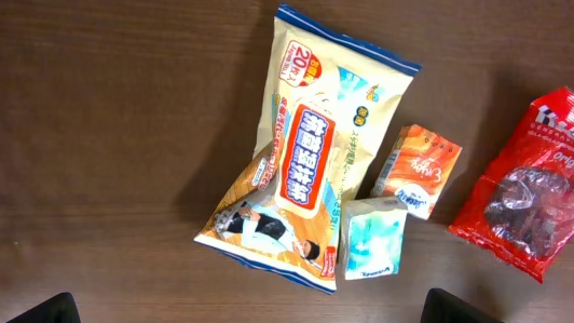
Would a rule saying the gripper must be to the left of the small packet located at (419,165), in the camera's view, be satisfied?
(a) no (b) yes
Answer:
b
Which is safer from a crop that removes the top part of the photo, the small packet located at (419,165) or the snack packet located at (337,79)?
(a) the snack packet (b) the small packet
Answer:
b
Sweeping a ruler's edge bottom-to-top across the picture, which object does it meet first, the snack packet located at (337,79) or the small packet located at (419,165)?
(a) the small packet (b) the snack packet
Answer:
a
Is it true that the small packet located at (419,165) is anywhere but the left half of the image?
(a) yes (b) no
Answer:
a
